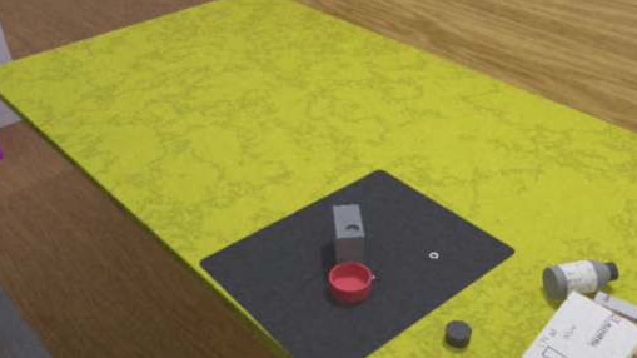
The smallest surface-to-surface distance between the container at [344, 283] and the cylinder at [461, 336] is 13.5 centimetres.
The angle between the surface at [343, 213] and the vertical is 90 degrees.
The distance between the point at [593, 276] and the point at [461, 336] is 23.6 centimetres.
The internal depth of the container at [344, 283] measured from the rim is 2.3 centimetres.
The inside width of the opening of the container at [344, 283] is 6.1 centimetres.
